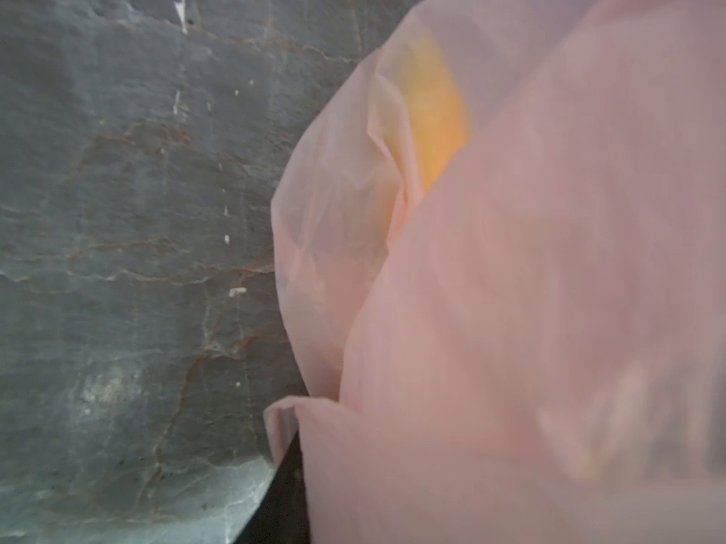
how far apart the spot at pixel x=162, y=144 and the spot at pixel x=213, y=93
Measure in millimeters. 19
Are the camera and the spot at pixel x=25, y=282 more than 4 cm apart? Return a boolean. True
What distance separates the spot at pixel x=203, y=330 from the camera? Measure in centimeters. 8.6
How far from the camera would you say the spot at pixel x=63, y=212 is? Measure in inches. 2.8
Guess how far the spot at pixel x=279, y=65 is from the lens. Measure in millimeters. 83
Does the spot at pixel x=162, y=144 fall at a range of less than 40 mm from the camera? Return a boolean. False
